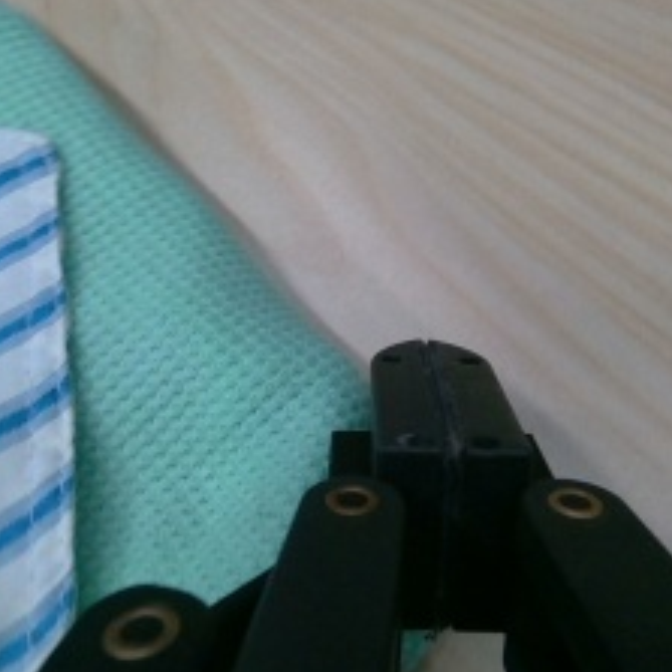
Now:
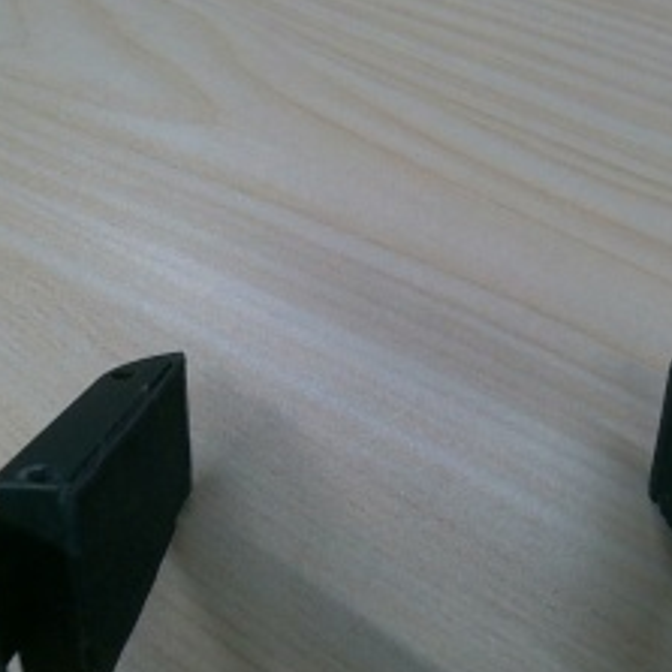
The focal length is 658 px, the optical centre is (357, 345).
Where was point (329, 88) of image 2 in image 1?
[473, 255]
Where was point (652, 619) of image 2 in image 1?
out of view
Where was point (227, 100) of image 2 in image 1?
[359, 253]
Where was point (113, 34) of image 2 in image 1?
[249, 141]
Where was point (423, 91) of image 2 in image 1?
[578, 277]
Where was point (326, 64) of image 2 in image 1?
[475, 221]
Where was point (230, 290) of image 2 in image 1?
hidden
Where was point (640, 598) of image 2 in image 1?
out of view
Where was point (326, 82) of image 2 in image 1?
[471, 246]
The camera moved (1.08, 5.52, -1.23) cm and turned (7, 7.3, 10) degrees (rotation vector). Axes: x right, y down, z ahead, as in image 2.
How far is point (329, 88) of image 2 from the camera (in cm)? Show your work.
Match in image 1: (473, 255)
Lens distortion: small
Without the rotation = (473, 255) rotated by (-7, -7.3, -10) degrees = (378, 325)
Parallax in y = 325 - 88 = 237 px
Pixels from centre = 325 - 345 = -20 px
Depth = (focal length · move down - pixels from centre · move ahead) / parallax = (658 · 5.52 - (-20) · (-1.23)) / 237 = (3632.16 - 24.6) / 237 = 3607.56 / 237 = 15.2 cm
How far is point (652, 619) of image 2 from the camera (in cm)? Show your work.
Match in image 1: out of view, so can't triangulate
Depth ≈ 9.5 cm
